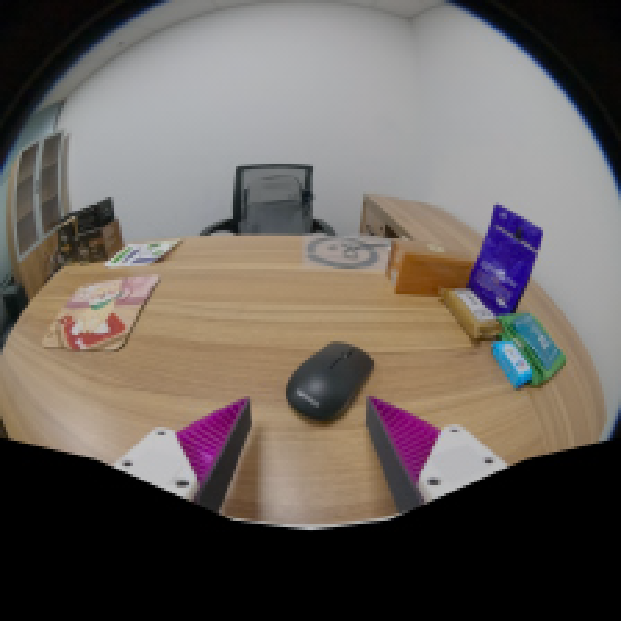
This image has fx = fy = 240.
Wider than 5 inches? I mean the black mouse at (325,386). nope
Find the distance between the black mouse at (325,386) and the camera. Depth: 212 millimetres.
